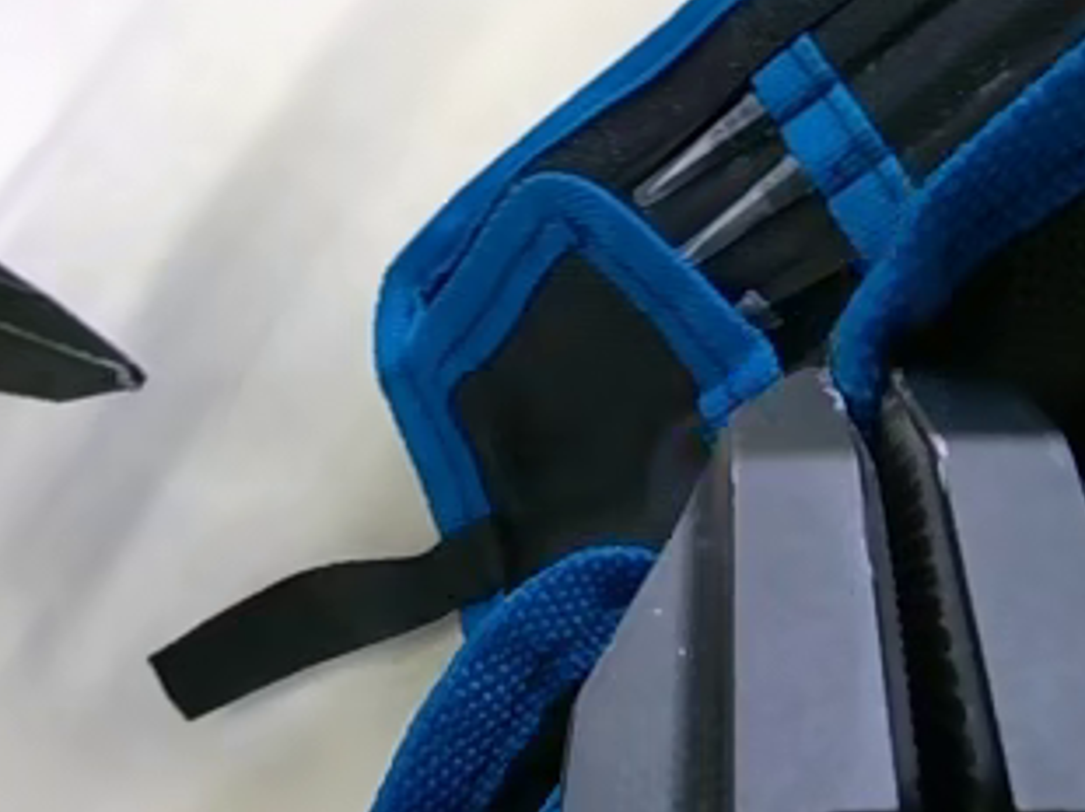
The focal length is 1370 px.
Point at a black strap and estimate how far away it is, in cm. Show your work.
Pixel: (313, 614)
Edge pixels: (312, 567), (346, 651)
Apparent span = √((346 - 312)² + (651 - 567)²) = 91 px
True span ≈ 1.6 cm
Distance from the camera = focal length × true span / apparent span = 1370 × 1.6 / 91 = 24.1 cm
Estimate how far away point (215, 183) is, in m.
0.327
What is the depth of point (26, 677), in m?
0.279
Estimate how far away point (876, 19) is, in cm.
20.0
